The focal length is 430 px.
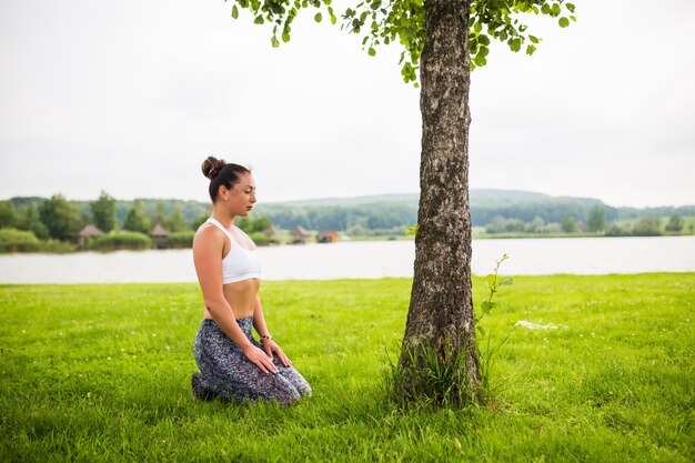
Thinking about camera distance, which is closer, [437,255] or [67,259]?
[437,255]

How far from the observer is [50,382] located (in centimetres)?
620

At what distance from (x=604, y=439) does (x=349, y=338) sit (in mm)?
5316

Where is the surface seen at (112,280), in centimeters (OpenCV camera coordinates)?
(-1795, 373, 3275)

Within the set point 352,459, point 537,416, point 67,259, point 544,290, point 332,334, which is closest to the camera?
point 352,459

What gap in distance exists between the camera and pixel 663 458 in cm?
345

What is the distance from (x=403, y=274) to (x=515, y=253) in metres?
32.3

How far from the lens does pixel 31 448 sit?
387 cm

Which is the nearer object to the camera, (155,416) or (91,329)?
(155,416)

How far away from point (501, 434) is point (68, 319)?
1202 centimetres

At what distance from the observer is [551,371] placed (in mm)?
5977

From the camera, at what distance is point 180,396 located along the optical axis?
17.2 feet

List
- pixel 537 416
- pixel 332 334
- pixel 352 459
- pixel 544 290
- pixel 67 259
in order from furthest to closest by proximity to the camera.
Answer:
1. pixel 67 259
2. pixel 544 290
3. pixel 332 334
4. pixel 537 416
5. pixel 352 459

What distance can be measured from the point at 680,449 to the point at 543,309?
790 centimetres

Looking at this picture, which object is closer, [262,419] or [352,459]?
[352,459]

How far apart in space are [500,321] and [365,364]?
4592 millimetres

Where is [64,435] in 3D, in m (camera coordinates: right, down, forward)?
(-2.75, 1.99, 4.16)

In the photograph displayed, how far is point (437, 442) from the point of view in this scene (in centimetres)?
373

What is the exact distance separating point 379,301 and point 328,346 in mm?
5752

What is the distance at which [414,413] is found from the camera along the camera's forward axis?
4.27 meters

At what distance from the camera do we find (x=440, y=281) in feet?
14.7

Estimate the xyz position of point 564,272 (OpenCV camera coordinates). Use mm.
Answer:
(15496, 2933, 30594)

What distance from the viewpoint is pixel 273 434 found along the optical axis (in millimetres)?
4227
